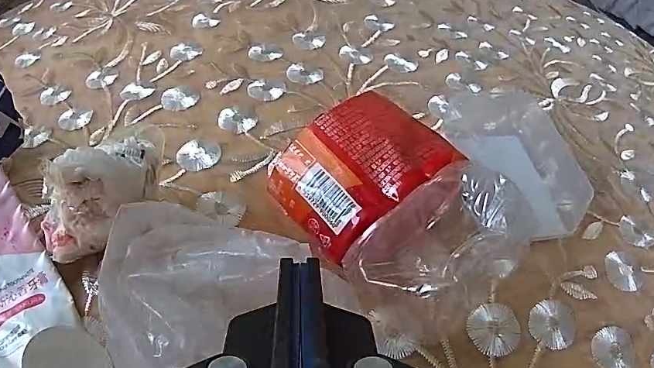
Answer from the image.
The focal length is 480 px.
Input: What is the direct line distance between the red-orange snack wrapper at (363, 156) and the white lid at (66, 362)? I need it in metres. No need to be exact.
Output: 0.13
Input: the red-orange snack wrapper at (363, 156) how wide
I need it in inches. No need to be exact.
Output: 3
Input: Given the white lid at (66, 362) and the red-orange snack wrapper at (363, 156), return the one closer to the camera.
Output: white lid
